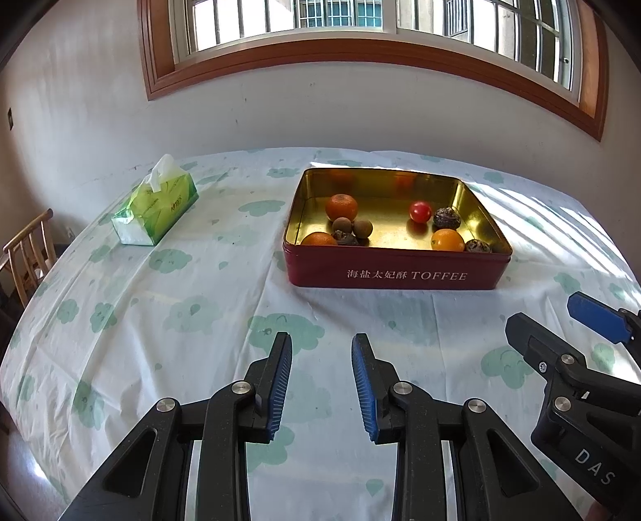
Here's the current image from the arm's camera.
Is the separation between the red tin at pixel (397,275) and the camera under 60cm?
Yes
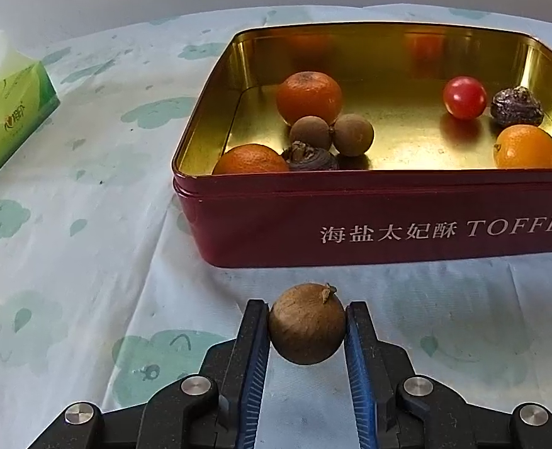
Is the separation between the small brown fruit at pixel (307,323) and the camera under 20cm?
Yes
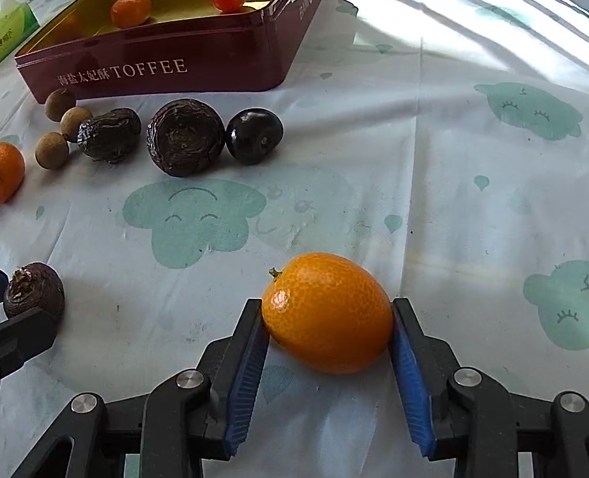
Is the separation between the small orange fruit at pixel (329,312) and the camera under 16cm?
Yes
